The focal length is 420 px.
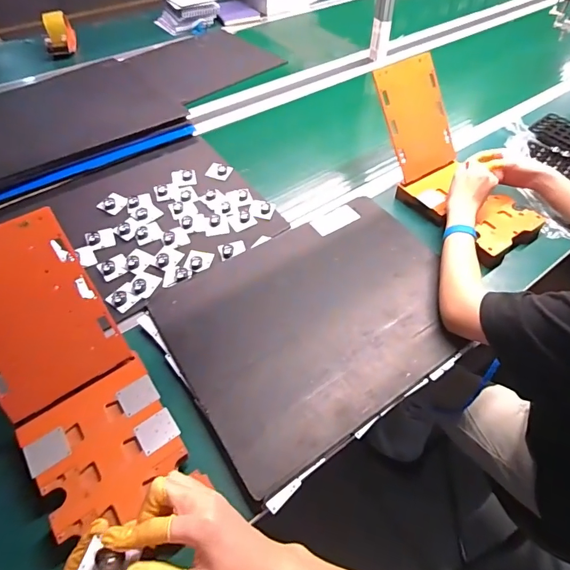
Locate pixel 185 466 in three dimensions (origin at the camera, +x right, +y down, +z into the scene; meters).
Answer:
(-0.124, 0.227, 0.557)

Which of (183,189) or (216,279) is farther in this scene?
(183,189)

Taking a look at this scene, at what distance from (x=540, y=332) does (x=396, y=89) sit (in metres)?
0.530

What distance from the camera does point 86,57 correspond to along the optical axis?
134.4 centimetres

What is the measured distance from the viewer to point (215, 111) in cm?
102.5

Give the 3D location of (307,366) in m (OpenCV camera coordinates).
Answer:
(0.034, 0.117, 0.628)

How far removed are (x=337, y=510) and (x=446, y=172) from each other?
2.591ft

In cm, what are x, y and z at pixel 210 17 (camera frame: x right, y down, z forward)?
(-25.5, -92.5, 139.9)

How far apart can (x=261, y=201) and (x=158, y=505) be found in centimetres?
60.3

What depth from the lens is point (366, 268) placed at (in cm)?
74.2

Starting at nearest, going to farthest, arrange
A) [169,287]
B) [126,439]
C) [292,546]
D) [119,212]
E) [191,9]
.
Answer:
[292,546]
[126,439]
[169,287]
[119,212]
[191,9]

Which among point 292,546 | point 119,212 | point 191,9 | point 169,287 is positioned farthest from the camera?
point 191,9

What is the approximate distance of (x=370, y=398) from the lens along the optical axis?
605 millimetres

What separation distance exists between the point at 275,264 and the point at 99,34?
1167 mm

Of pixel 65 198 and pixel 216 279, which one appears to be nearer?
pixel 216 279

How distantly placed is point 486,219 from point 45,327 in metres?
0.764

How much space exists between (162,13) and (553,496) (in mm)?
1728

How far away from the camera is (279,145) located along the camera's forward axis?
39.74 inches

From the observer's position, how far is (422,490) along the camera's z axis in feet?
3.706

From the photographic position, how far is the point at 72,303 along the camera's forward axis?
1.890 feet

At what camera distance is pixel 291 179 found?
0.955m

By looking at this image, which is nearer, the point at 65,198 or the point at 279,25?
the point at 65,198

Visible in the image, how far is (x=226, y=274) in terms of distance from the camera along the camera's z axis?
0.753 metres
